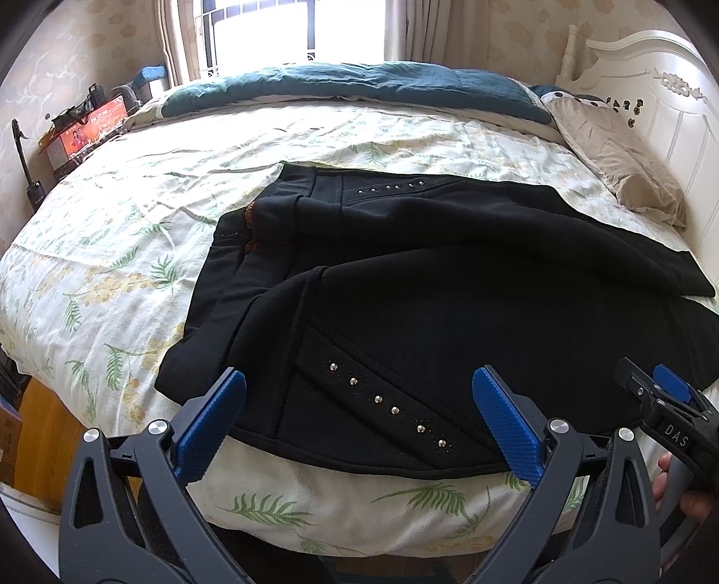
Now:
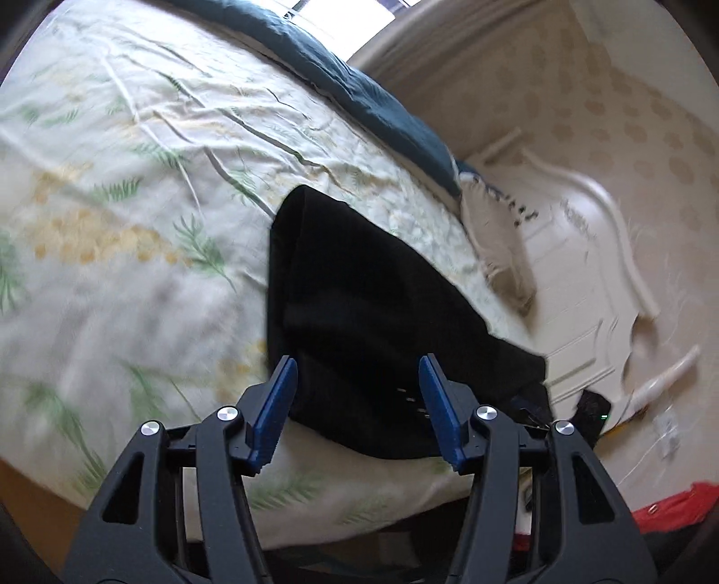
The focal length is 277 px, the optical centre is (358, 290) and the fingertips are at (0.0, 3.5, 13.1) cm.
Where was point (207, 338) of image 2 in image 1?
[148, 326]
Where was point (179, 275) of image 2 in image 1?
[146, 293]
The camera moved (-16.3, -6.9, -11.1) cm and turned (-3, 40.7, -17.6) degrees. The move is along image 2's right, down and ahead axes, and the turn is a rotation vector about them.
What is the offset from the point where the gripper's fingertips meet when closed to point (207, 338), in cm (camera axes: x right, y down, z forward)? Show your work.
Match in image 1: (148, 326)
Lens distortion: too large to triangulate
Depth ~ 13.3 cm
Right of the camera ~ -8.2 cm
Down from the camera ~ 2.6 cm
From the fingertips = (right, down, depth) - fingertips = (-8.2, 2.6, 13.3) - (0.0, 3.5, 13.1) = (-8.2, -0.9, 0.2) cm
Between the fingers? no
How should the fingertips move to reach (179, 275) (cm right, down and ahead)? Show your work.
Match in image 1: (146, 293)
Lens distortion: too large to triangulate
Depth ~ 13.5 cm
Right of the camera ~ -10.3 cm
Down from the camera ~ -0.9 cm
From the fingertips = (right, down, depth) - fingertips = (-10.3, -0.9, 13.5) - (0.0, 3.5, 13.1) = (-10.3, -4.4, 0.4) cm
Between the fingers? no
